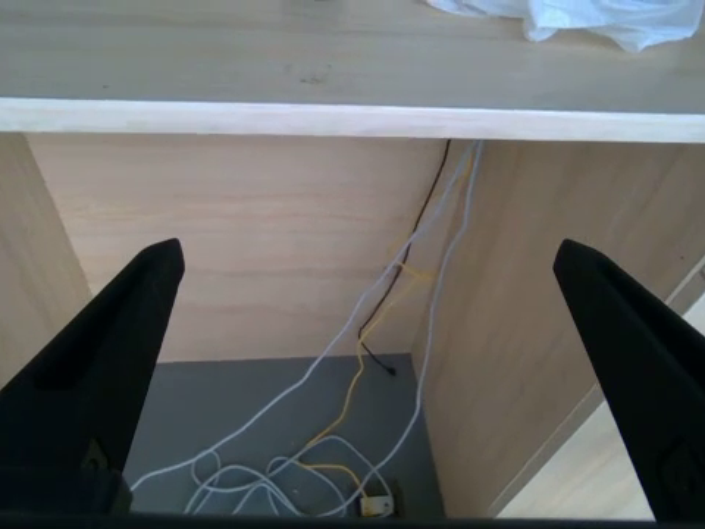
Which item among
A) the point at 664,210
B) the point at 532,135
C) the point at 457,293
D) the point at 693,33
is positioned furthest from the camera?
the point at 457,293

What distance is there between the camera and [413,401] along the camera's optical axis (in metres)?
1.137

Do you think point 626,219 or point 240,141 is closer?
point 626,219

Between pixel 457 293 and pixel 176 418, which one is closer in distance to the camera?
pixel 457 293

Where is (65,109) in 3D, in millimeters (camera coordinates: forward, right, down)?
(252, -152, -82)

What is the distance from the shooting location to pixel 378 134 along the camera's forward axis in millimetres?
281

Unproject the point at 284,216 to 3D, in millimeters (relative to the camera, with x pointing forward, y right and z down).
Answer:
(881, -127, -84)

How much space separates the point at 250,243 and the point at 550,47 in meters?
0.680

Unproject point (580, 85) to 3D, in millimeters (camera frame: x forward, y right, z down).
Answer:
(303, 138, -108)

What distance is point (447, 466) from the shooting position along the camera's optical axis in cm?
100.3

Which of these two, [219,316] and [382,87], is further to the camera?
[219,316]

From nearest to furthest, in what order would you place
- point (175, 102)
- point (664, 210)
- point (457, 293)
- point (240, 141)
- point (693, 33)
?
point (175, 102)
point (693, 33)
point (664, 210)
point (240, 141)
point (457, 293)

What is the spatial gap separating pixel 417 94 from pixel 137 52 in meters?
0.165

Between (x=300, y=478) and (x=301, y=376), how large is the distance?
0.226m

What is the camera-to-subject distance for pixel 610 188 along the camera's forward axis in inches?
20.58

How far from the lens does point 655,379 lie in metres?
0.093

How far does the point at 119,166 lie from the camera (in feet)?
2.530

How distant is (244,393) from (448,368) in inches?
18.52

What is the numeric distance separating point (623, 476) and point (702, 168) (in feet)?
1.619

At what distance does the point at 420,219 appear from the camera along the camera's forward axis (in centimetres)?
91.1

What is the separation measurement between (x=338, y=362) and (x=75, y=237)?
0.632 m

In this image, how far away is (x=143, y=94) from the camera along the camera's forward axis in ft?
0.841

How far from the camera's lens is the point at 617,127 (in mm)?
301
